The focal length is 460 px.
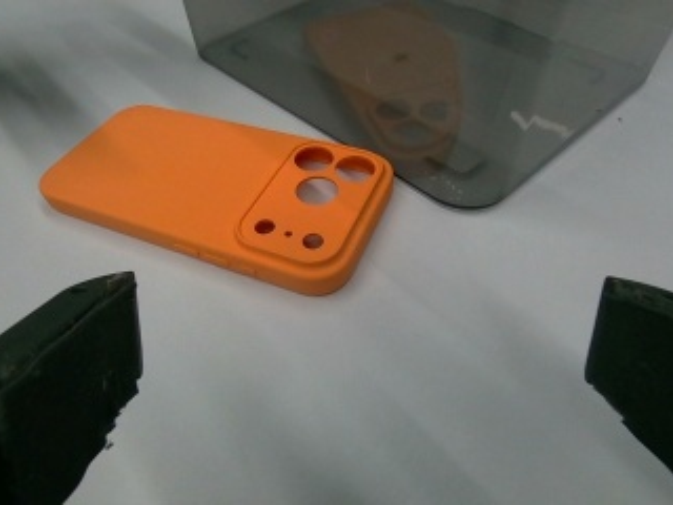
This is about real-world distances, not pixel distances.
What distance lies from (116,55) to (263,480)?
29.5 centimetres

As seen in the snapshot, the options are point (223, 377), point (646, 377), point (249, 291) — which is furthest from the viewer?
point (249, 291)

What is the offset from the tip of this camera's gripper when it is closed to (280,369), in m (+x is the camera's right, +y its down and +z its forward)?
(-0.022, 0.032, 0.036)

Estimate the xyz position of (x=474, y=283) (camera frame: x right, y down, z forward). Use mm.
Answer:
(50, 11, 168)

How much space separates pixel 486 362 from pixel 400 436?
3.7cm

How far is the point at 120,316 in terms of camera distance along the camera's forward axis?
7.0cm

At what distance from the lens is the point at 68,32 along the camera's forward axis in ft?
1.097

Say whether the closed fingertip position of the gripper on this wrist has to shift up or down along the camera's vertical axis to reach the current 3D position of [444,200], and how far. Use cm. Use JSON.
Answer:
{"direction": "up", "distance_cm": 2.8}

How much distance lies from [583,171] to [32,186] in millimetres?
259

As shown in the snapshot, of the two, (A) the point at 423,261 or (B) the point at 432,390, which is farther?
(A) the point at 423,261

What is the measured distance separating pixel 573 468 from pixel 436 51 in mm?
133

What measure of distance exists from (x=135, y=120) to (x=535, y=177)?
0.638ft

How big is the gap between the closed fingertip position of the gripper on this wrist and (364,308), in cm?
5.3

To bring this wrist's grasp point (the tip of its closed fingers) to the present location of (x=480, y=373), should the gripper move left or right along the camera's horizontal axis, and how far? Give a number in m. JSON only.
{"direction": "right", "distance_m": 0.041}

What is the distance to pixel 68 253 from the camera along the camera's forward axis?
0.187m

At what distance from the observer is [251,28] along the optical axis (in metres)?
0.228

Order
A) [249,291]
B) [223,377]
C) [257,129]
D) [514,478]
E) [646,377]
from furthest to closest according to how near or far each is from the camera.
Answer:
[257,129], [249,291], [223,377], [514,478], [646,377]

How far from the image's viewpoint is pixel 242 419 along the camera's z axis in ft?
0.455

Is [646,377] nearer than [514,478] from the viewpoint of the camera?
Yes

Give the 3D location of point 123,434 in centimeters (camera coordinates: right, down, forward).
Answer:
(-6.5, 5.6, 13.7)

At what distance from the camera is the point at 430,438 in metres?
0.133

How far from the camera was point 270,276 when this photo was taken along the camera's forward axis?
0.167m

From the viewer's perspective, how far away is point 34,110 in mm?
264

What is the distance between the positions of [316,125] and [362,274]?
0.095 meters

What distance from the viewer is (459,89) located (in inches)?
6.24

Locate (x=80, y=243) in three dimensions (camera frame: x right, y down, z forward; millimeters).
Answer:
(-109, -4, 190)
